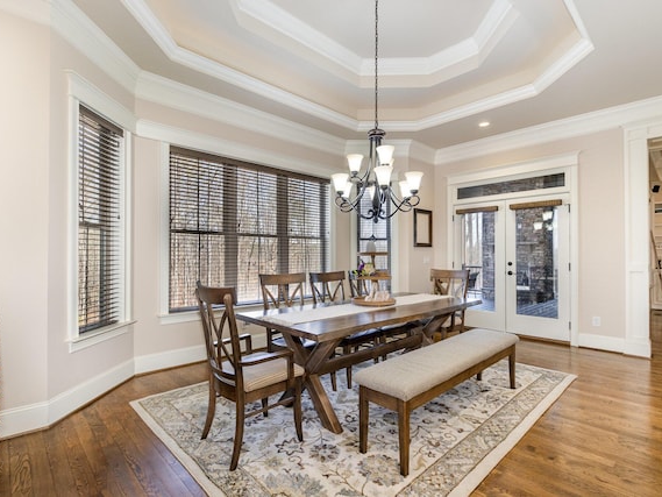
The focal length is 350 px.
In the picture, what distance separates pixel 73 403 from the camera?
2594mm

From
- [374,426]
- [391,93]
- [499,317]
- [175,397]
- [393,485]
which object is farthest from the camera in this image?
[499,317]

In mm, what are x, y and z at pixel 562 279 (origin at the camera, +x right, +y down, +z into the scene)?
(3029, 410, 4571)

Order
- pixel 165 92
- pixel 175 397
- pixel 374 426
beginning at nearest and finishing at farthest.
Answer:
pixel 374 426, pixel 175 397, pixel 165 92

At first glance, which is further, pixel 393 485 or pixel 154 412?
pixel 154 412

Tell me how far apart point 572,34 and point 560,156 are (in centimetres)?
178

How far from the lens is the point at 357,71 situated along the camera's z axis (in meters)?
4.03

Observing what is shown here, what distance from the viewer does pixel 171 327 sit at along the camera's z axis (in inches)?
141

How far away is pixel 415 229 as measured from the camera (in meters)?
5.35

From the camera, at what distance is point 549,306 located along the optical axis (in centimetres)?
468

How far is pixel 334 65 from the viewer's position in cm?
382

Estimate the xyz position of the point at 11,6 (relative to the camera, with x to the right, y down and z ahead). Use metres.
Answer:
(-2.11, -1.60, 2.28)

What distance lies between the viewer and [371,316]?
8.52 feet

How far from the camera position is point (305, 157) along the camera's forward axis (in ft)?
15.7

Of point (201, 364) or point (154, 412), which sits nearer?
point (154, 412)

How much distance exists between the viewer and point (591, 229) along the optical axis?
4349mm

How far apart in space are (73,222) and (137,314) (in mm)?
1116

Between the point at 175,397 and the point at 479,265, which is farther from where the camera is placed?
the point at 479,265

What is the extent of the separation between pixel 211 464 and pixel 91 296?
1.81 meters

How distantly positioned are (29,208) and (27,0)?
1.39 metres

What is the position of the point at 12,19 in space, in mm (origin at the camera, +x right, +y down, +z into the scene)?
(-2110, -1517, 2291)

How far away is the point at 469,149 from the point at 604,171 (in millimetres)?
1744

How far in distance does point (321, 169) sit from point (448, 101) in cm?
186
